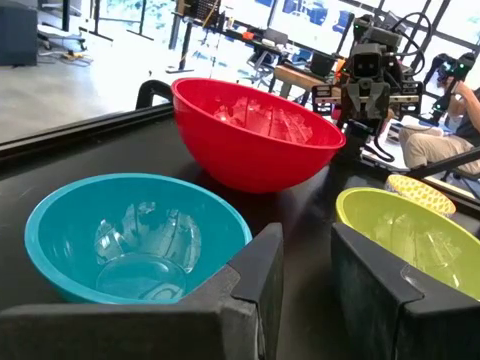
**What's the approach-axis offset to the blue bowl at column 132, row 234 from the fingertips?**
0.160 metres.

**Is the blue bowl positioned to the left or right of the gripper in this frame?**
Left.

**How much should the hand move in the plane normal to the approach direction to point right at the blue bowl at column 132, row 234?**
Left 0.140 metres, down 0.087 metres.

